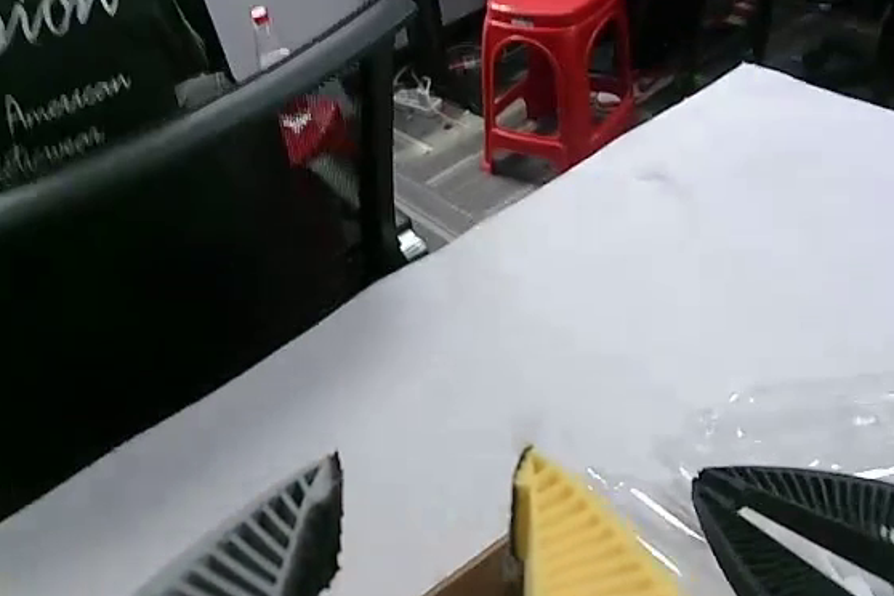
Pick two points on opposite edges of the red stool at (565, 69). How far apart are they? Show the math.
Physical span: about 38.3 cm
Edges: (481, 69), (632, 69)
Apparent span = 632 - 481 = 151 px
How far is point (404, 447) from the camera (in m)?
0.461
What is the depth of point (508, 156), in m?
1.898
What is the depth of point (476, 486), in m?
0.431
